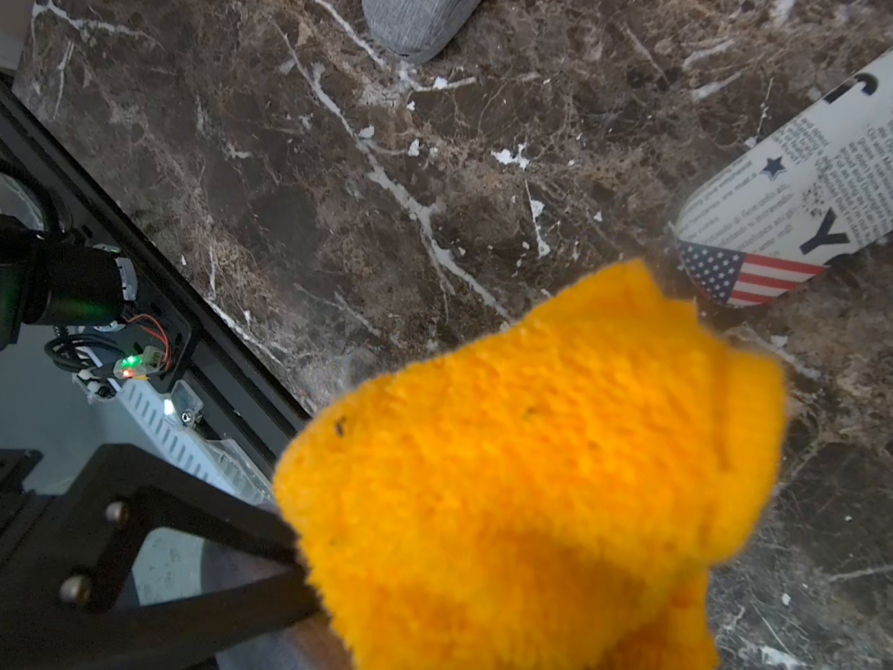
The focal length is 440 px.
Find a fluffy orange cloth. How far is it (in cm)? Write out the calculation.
Pixel: (516, 498)
Endpoints: (354, 659), (778, 457)
Apparent size = √((778 - 354)² + (659 - 457)²) = 470 px
True size ≈ 7.4 cm
Depth = focal length × true size / apparent size = 440 × 7.4 / 470 = 6.9 cm
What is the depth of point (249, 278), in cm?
34.3
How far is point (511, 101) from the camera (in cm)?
26.0
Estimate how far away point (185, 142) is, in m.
0.36
